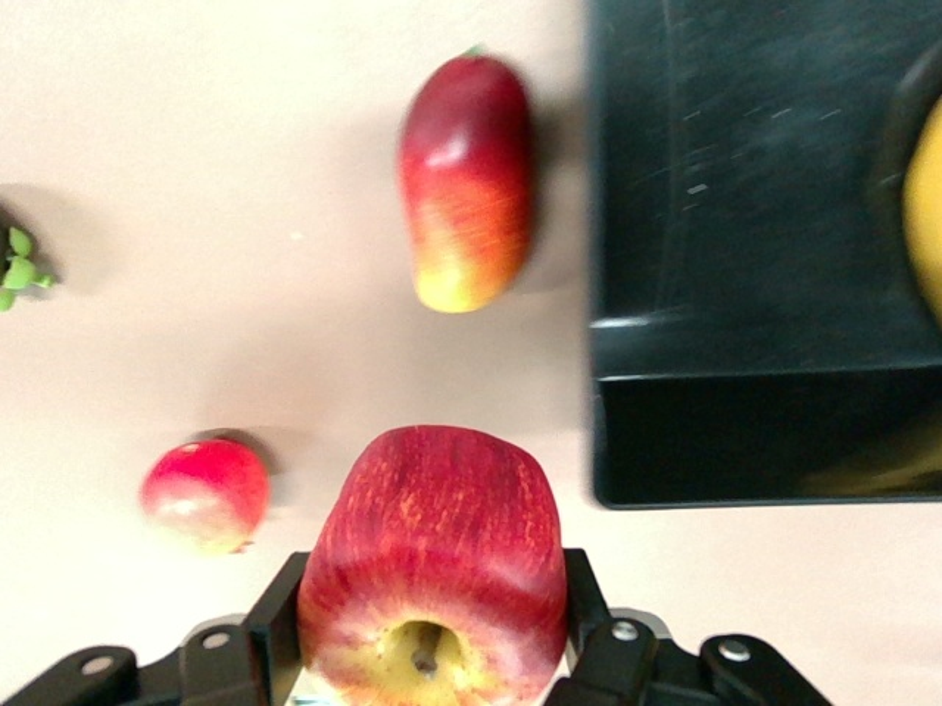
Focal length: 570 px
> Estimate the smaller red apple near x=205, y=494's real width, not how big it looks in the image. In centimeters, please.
about 7.7 cm
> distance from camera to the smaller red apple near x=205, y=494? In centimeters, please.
about 35.7 cm
